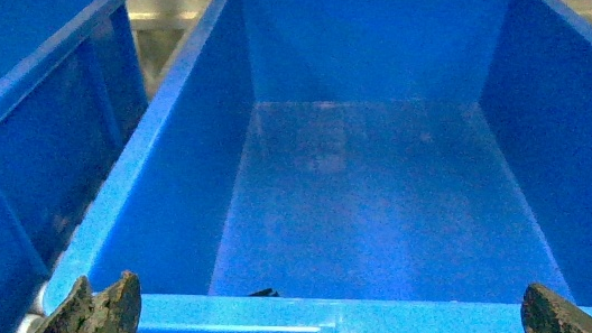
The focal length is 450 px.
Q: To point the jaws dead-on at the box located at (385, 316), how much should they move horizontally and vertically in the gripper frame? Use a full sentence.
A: Aligning the claw with the box located at (385, 316) in the tool frame takes 1.0 inches right and 2.1 inches down.
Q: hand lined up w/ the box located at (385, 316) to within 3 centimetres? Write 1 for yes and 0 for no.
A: 0
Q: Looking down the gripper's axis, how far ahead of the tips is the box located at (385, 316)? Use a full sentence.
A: The forward distance from the fingertips along the approach axis to the box located at (385, 316) is 1.7 inches.
